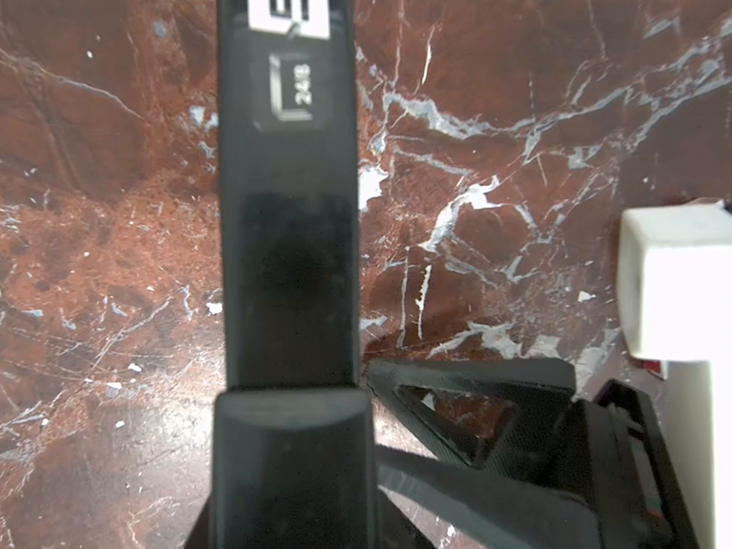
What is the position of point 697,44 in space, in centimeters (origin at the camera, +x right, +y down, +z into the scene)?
(14.0, -9.3, 20.7)

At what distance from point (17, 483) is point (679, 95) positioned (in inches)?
13.12

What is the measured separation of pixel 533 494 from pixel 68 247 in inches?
7.08

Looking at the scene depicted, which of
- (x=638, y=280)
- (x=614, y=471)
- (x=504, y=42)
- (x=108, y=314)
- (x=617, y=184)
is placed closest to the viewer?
(x=638, y=280)

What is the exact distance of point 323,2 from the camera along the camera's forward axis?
73 mm

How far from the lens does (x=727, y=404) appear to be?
4.30 inches

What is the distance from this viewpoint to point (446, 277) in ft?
0.653

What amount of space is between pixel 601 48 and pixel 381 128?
9.9cm

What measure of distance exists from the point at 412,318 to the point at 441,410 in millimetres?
47

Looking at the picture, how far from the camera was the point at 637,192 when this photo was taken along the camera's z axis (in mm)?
215

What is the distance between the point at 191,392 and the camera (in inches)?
7.03

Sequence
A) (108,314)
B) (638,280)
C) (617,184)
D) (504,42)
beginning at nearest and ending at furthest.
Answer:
(638,280) < (108,314) < (504,42) < (617,184)

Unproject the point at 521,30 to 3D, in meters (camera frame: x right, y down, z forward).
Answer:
(0.061, -0.093, 0.185)

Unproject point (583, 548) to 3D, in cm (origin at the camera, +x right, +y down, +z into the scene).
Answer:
(5.3, 6.4, 11.6)

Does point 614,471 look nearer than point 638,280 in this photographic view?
No

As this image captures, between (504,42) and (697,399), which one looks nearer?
(697,399)

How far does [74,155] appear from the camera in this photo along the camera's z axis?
0.486 ft

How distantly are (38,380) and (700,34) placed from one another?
1.034 ft

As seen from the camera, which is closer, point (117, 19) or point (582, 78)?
point (117, 19)

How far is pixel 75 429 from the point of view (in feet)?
0.552

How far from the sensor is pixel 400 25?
0.172 meters

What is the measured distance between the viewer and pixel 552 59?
7.53 inches

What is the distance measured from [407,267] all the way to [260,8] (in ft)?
0.438
